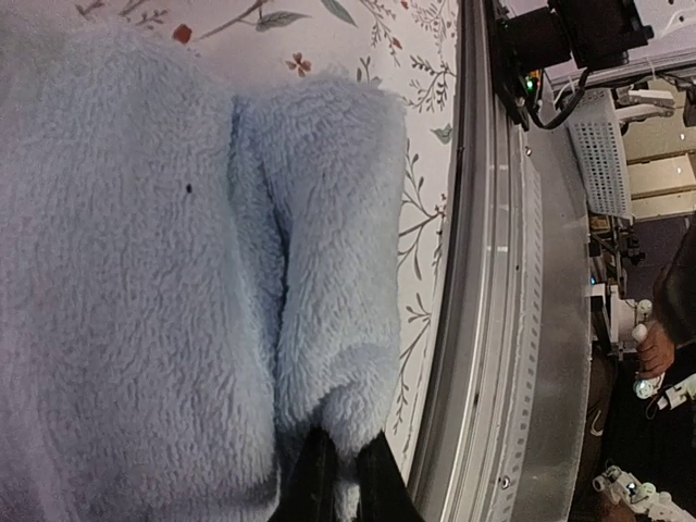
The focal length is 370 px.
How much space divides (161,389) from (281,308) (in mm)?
35

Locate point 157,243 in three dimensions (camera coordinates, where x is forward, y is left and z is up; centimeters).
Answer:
(6.8, 3.8, 0.3)

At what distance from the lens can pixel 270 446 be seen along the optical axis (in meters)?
0.079

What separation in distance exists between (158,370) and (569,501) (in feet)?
2.206

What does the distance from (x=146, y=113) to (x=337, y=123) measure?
0.046m

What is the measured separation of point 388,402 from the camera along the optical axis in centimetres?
8.8

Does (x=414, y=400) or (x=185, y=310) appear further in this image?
(x=414, y=400)

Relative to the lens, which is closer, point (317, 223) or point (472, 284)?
point (317, 223)

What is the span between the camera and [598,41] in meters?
0.242

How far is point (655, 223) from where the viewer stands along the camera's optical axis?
2600mm

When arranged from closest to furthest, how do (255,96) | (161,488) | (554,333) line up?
1. (161,488)
2. (255,96)
3. (554,333)

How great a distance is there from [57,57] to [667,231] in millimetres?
3887

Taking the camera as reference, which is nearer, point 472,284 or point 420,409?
point 420,409

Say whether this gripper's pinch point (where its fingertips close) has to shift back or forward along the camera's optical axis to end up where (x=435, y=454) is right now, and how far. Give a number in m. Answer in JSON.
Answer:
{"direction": "forward", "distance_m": 0.080}

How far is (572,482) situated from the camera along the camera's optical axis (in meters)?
0.443

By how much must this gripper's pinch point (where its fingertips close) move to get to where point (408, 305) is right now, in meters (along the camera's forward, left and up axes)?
(0.054, -0.025, 0.032)

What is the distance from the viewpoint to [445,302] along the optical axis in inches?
8.26

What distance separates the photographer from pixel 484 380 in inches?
7.75

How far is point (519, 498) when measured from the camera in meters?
0.239

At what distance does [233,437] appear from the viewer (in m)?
0.071

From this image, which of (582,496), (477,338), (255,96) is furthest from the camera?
(582,496)

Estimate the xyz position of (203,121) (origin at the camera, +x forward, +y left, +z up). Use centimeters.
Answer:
(7.7, 3.2, 3.1)

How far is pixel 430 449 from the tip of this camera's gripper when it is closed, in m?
0.108

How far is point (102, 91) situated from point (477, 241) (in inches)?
8.08

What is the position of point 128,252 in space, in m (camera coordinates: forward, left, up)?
(0.064, 0.042, 0.001)

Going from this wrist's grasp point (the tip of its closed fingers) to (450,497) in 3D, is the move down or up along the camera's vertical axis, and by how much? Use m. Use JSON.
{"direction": "down", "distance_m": 0.076}

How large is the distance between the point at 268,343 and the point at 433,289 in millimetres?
98
